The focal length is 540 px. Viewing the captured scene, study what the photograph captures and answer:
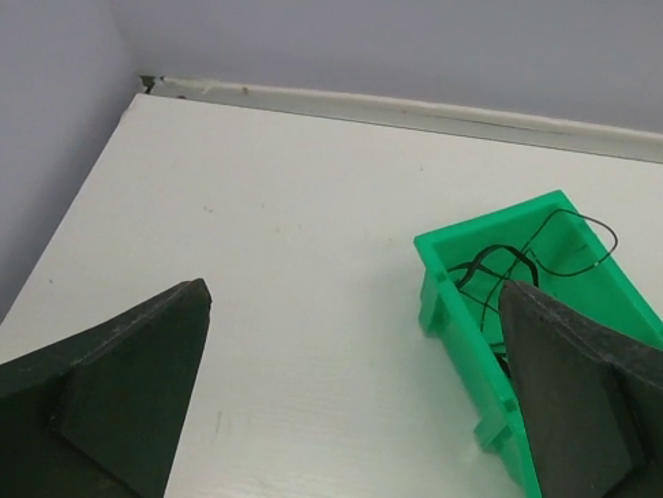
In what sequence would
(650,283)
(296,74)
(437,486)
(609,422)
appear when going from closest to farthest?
(609,422) → (437,486) → (650,283) → (296,74)

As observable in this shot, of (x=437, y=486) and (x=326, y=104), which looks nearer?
(x=437, y=486)

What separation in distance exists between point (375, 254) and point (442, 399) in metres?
0.129

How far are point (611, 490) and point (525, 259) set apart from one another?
333mm

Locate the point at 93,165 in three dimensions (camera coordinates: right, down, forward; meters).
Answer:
(-0.235, -0.083, 0.545)

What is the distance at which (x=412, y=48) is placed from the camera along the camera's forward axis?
499 millimetres

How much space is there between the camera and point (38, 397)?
0.263 ft

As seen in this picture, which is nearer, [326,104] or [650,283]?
[650,283]

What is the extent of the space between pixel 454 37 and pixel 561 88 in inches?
4.66

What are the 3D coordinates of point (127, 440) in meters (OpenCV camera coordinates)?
(-0.039, 0.037, 0.107)

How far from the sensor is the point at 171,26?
0.539 meters

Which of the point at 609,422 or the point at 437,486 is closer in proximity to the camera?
the point at 609,422

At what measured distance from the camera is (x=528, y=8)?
0.437 m

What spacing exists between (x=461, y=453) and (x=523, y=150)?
0.290 m

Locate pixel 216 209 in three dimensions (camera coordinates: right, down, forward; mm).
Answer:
(-100, -35, 476)

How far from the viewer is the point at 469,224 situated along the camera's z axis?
0.361 m

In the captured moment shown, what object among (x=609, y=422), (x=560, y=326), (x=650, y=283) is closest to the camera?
(x=609, y=422)

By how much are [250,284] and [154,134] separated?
20.0 centimetres

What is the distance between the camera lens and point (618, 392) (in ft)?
0.258

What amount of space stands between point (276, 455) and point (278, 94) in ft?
1.213

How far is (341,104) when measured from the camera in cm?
56.1

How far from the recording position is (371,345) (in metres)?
0.401

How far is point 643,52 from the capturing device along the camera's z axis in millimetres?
445
